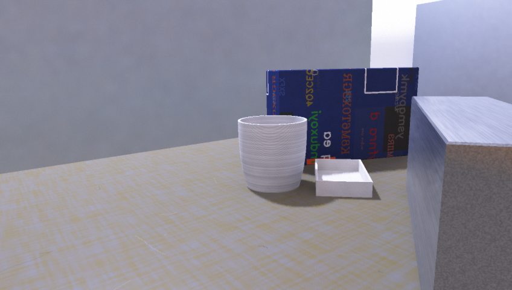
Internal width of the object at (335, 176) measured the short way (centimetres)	4.1
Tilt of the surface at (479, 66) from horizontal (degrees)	90
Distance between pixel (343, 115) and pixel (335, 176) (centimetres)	8.0
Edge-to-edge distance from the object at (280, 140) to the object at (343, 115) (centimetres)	2.5
